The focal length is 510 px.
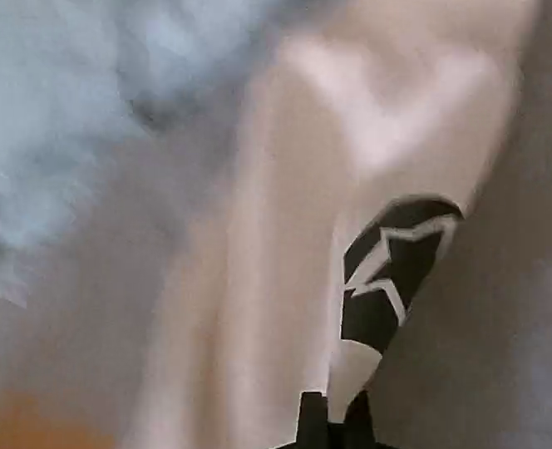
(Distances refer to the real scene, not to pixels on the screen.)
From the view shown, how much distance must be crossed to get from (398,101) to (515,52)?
0.156ft

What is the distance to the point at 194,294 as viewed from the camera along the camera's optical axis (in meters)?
0.197

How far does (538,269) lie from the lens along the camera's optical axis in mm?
125

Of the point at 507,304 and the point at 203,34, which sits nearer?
the point at 507,304

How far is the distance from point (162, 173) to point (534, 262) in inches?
7.21

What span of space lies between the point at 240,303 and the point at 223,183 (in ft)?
0.213

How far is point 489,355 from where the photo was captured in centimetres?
12.2

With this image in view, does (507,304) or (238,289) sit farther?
(238,289)

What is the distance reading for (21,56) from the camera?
0.247m

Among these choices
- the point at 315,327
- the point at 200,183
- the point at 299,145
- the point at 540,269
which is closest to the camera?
the point at 540,269

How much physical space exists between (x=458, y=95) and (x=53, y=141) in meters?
0.224

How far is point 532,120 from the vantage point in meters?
0.146

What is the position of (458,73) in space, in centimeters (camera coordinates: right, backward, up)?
(5.9, -15.7, 5.1)

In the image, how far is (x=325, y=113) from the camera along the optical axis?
0.178 metres

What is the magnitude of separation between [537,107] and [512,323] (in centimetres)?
7.2

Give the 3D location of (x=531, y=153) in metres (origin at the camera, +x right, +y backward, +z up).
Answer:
(0.077, -0.141, 0.023)

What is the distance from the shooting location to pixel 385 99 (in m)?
0.165

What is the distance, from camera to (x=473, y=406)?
0.118 meters

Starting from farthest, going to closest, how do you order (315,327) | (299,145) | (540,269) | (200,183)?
(200,183), (299,145), (315,327), (540,269)

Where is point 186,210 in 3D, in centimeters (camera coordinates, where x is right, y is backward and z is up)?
(-4.0, -22.6, 0.6)

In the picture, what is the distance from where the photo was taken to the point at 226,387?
6.50 inches

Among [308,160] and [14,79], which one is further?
[14,79]

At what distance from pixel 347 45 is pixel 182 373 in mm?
136
